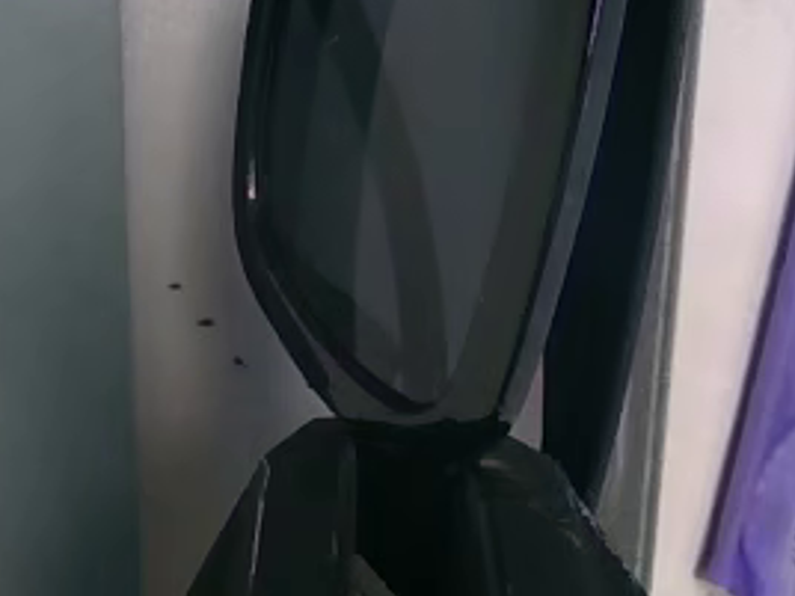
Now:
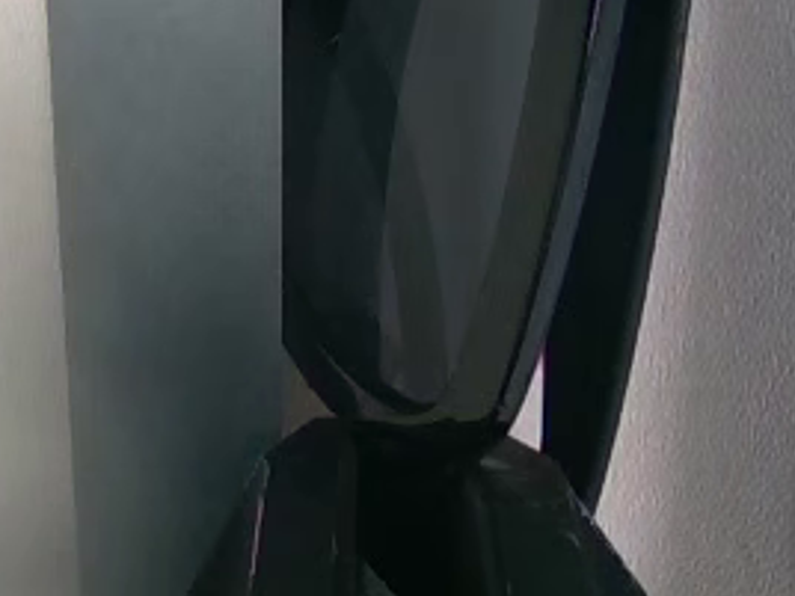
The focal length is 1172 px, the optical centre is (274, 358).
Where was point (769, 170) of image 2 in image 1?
hidden
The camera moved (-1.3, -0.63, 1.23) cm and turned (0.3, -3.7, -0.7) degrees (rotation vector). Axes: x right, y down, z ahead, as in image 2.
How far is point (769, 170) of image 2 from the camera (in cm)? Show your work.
Same point in image 1: hidden, so can't triangulate
Depth by eye ~ 14.4 cm
